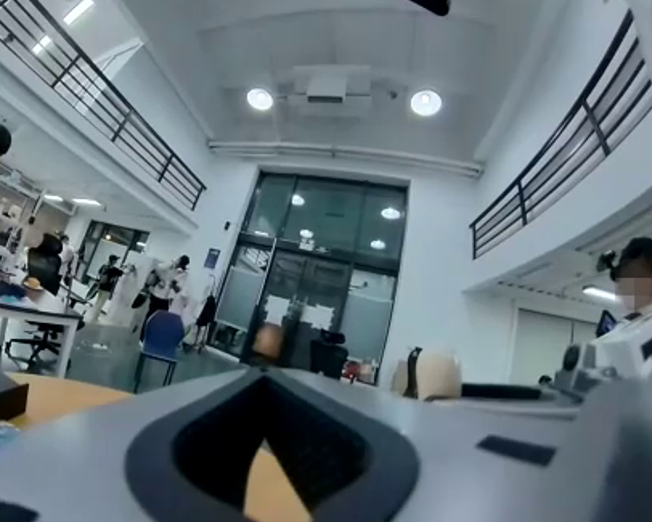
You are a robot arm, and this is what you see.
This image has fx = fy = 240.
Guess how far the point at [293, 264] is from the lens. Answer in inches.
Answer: approximately 184.1 in
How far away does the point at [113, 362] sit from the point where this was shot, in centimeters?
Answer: approximately 195.4 cm
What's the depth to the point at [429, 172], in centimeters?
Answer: approximately 468.3 cm
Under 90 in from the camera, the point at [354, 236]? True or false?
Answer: false
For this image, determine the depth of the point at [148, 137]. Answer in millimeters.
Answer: approximately 2982 mm
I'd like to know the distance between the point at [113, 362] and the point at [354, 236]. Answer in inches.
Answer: approximately 169.8 in
